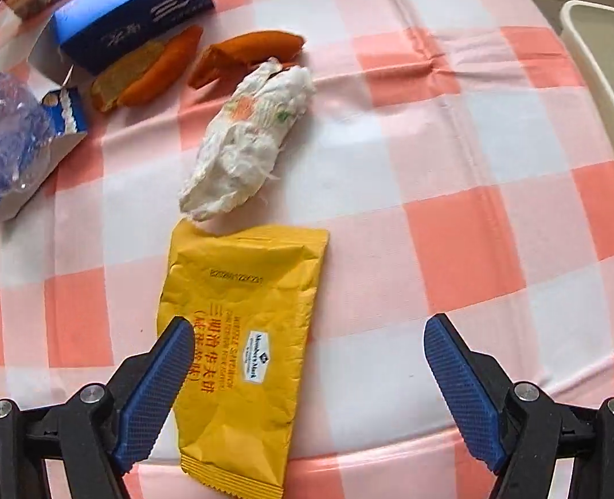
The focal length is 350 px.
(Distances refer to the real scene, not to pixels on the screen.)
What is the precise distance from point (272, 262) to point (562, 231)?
0.157 meters

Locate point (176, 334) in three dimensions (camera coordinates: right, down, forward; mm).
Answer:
(-41, 27, 104)

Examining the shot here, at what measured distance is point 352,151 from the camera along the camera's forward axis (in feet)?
0.582

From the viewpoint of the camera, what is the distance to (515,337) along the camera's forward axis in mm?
151

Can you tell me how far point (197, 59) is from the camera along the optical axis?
7.81 inches

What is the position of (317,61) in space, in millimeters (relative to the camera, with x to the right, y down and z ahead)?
(6, -112, 189)

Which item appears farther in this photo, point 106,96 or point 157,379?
point 106,96

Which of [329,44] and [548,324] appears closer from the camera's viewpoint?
[548,324]

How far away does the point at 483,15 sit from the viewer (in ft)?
0.613

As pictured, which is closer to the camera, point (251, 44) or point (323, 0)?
point (251, 44)

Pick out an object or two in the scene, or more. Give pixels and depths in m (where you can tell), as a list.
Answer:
- crushed clear bottle (2, 132)
- blue box (134, 12): 0.169 m
- crumpled white tissue wad (249, 138): 0.155 m
- desk (432, 195): 0.169 m
- yellow snack wrapper (243, 356): 0.156 m
- small blue-and-white carton (59, 121): 0.178 m

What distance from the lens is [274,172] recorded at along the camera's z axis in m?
0.179

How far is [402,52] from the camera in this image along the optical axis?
18.3cm

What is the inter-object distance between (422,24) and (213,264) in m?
0.195

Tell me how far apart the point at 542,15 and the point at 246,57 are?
236 millimetres

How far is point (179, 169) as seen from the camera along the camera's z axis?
0.185m

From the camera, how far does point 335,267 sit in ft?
0.550

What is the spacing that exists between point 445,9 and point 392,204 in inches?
6.07
